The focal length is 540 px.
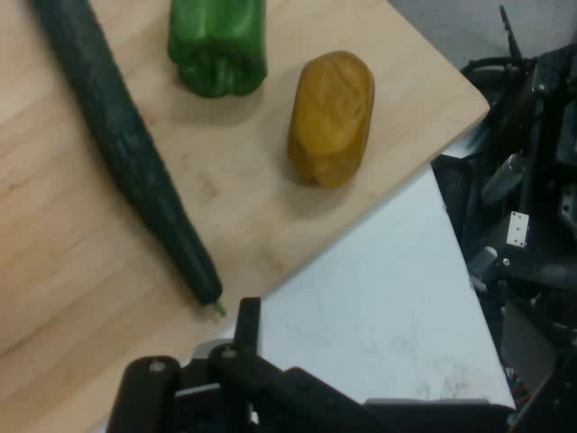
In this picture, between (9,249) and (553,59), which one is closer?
(9,249)

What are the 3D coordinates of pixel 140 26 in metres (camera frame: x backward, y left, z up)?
(-0.420, 0.114, 0.145)

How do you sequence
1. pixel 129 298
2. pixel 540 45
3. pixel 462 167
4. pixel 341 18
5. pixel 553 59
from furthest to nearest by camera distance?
pixel 540 45 > pixel 462 167 > pixel 553 59 > pixel 341 18 > pixel 129 298

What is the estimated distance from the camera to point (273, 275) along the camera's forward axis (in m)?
0.36

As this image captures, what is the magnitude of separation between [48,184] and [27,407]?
0.470 feet

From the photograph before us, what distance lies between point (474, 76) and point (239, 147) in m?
0.65

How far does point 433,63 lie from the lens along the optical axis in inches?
16.17

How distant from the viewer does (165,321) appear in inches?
13.64

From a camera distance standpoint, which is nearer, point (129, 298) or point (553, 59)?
point (129, 298)

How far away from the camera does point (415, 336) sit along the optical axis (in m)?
0.36

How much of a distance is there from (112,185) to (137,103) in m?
0.07

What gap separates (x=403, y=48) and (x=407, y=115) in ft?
0.19

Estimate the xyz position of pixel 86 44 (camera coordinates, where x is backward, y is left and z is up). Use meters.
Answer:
(-0.361, 0.133, 0.112)

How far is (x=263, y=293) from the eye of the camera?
357 millimetres

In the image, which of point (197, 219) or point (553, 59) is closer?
point (197, 219)

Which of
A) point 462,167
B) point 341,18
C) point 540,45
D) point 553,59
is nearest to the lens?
point 341,18

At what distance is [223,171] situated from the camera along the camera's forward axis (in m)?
0.39

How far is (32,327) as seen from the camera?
0.35 metres

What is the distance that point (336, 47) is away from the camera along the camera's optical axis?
41.9cm

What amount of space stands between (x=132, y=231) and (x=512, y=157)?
546 mm

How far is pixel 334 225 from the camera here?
1.222 ft

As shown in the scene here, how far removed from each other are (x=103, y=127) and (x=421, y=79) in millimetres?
228

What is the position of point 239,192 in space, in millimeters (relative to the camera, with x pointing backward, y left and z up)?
(-381, 35, 16)
